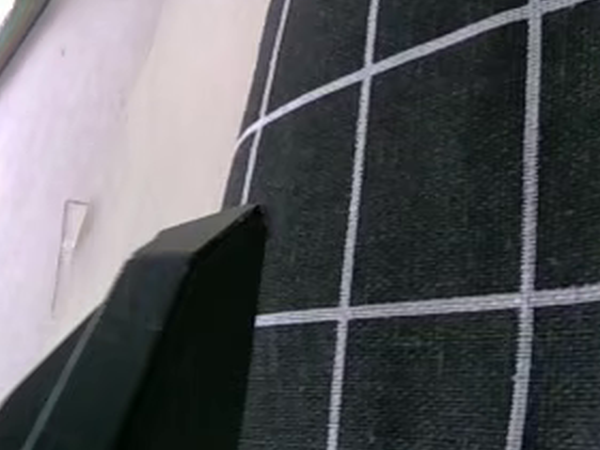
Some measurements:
[INFO] 3D distance between the surface at <99, 20> and the surface at <122, 288>: 27 centimeters
[INFO] 3D distance between the surface at <199, 261> and the surface at <129, 114>: 21 centimeters
[INFO] 3D distance between the surface at <3, 73> and the surface at <451, 365>: 33 centimeters
[INFO] depth reading for the surface at <99, 20>: 33 centimeters
